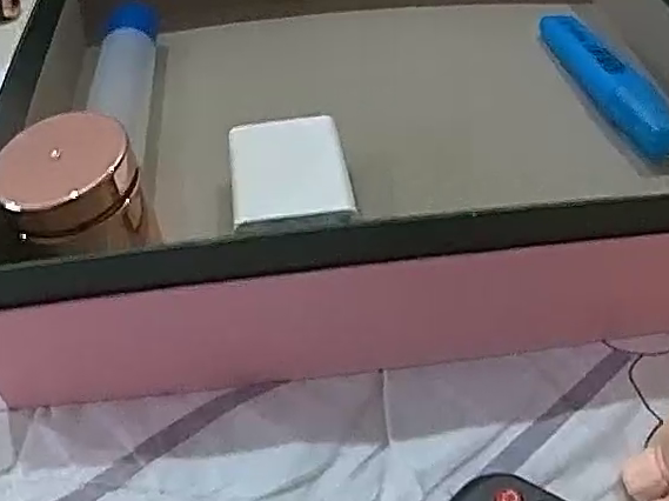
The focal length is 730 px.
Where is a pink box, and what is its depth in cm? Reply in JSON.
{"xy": [403, 309], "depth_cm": 19.5}
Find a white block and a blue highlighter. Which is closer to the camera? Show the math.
White block: pixel (292, 171), depth ≈ 23.6 cm
Blue highlighter: pixel (609, 98), depth ≈ 26.5 cm
Comparison: 23.6 < 26.5
Closer: white block
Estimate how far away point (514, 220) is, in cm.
17.5
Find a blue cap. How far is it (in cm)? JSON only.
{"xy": [132, 20], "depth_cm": 31.1}
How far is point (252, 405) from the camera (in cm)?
21.1
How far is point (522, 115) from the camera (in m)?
0.280
